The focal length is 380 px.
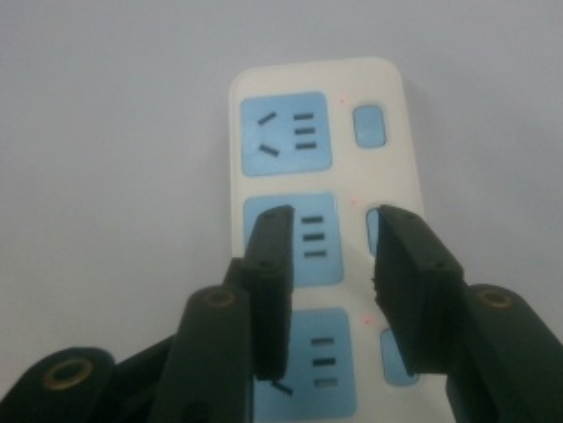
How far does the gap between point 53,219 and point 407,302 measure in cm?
16.8

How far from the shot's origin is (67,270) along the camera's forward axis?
0.175 meters

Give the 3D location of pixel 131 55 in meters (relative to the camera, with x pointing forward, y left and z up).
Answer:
(0.202, 0.078, 0.081)

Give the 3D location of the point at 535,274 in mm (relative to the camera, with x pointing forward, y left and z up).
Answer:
(156, -108, -27)

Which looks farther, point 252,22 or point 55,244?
point 252,22

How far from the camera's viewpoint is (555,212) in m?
0.162

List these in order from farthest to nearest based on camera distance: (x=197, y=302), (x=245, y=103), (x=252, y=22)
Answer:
(x=252, y=22), (x=245, y=103), (x=197, y=302)

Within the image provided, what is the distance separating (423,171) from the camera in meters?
0.172

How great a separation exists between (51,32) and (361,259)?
0.204m

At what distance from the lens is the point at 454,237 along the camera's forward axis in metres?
0.163

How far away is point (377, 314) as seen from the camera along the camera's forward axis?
5.12 inches

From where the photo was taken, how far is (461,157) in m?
0.172

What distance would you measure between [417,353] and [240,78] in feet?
0.417

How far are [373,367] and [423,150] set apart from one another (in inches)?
3.95

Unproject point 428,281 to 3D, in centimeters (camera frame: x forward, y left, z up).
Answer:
(7.1, -2.8, -1.3)

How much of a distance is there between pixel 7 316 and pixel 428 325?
17.9 cm

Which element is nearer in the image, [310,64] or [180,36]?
[310,64]

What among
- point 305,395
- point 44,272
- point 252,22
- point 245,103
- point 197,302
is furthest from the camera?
point 252,22

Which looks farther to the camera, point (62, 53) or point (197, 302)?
point (62, 53)

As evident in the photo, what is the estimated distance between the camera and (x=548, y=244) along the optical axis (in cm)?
15.8

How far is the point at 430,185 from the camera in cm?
17.0

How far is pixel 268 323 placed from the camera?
76 mm

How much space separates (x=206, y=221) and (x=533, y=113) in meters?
0.162
